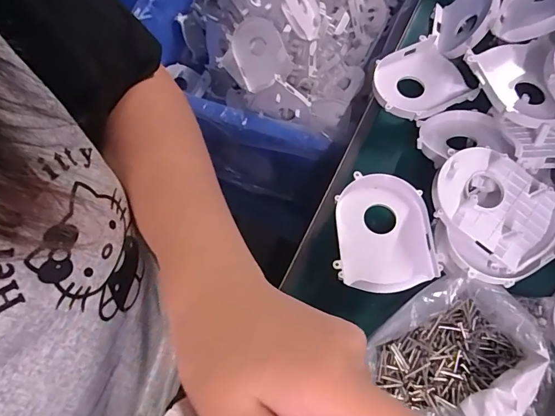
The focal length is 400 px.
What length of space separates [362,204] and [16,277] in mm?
208

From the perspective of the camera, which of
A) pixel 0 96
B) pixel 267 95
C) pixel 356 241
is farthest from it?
pixel 267 95

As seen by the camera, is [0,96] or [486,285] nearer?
[0,96]

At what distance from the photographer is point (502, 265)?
0.24m

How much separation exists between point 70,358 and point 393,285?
0.633ft

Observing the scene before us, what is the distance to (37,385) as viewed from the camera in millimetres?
202

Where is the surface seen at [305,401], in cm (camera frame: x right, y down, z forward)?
(1.0, 6.5, 13.3)

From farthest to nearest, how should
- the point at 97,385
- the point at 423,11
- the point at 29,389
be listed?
the point at 423,11, the point at 97,385, the point at 29,389

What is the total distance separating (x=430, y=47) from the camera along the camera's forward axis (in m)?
0.34

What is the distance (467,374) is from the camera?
25.2cm

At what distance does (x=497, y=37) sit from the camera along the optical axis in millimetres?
304

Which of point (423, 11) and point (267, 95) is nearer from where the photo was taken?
point (423, 11)

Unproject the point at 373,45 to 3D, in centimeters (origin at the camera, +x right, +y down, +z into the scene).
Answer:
(15.9, -26.7, 64.6)

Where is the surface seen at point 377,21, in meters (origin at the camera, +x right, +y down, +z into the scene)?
(0.161, -0.298, 0.630)

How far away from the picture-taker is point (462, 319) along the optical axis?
26.4 centimetres

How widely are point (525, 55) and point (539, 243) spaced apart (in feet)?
0.51

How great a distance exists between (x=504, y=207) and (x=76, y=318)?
25.7cm

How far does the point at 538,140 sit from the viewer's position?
0.866ft

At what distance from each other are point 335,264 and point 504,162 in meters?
0.13

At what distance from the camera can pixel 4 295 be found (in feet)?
0.60

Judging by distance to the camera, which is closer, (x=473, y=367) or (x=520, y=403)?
(x=520, y=403)

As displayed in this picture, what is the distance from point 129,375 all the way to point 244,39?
1.358 ft

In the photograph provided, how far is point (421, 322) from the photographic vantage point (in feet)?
0.86
